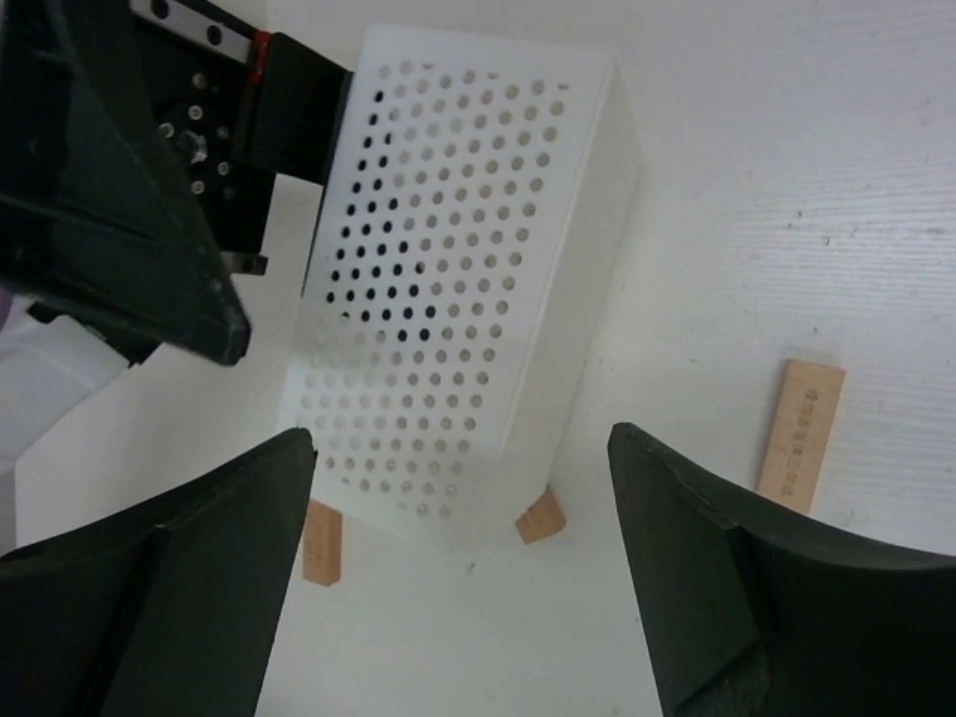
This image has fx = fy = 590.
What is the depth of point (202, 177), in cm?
22.4
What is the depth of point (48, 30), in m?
0.150
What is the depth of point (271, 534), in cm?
11.9
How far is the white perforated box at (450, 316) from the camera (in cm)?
22.5
